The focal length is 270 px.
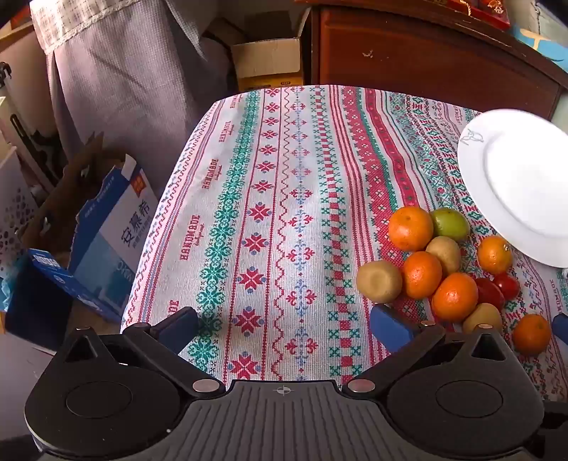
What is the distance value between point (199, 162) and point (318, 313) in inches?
7.25

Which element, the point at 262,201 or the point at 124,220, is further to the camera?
the point at 124,220

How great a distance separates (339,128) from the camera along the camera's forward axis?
272 millimetres

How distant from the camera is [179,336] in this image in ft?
0.371

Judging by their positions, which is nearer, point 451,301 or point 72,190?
point 451,301

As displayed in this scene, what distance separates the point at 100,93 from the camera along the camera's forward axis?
0.316 meters

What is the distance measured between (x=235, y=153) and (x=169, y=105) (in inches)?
10.02

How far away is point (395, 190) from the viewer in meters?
0.212

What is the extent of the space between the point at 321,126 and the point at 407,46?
0.588ft

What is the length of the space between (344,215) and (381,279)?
0.215 feet

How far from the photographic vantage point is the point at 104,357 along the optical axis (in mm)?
62

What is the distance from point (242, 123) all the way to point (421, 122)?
0.728ft

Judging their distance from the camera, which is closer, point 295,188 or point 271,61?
point 295,188

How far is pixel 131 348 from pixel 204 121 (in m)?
0.293

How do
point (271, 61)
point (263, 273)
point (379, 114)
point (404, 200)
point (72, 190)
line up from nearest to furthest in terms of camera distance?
point (263, 273)
point (404, 200)
point (379, 114)
point (72, 190)
point (271, 61)

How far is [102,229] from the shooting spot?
13.14 inches

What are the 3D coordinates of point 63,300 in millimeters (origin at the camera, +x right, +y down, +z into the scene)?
(-532, 132, 460)

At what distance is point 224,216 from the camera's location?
7.86 inches

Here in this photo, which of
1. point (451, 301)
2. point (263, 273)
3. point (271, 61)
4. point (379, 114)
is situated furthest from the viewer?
point (271, 61)

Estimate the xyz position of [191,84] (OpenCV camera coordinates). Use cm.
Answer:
(-16.2, -28.1, 38.0)

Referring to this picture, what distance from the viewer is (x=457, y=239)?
0.164 metres

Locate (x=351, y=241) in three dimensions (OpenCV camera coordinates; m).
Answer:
(0.047, -0.003, 0.185)

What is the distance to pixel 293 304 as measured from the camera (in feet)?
0.514
